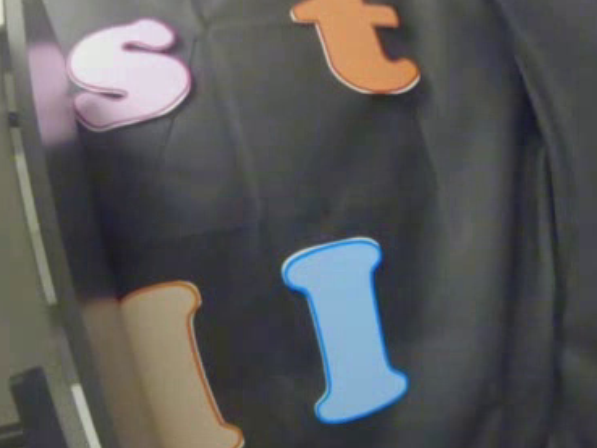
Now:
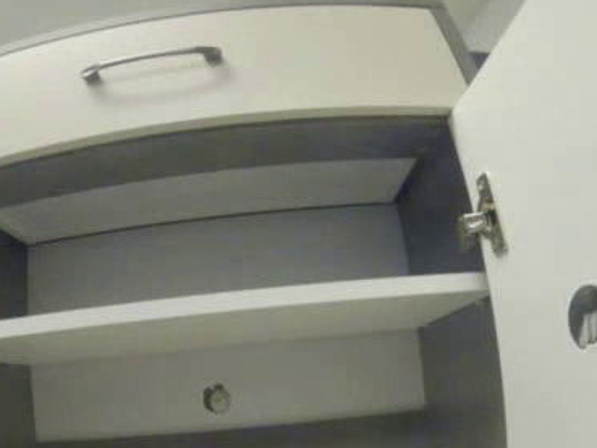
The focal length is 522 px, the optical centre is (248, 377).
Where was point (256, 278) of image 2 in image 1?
out of view
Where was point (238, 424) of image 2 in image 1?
out of view
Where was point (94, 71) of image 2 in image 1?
out of view
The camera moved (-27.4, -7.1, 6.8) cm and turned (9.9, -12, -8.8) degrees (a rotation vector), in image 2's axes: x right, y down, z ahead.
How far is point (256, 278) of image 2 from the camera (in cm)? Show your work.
Same point in image 1: out of view, so can't triangulate
Depth by eye: about 62.2 cm
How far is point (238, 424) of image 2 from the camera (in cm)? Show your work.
Same point in image 1: out of view, so can't triangulate
Depth by eye: about 64.0 cm
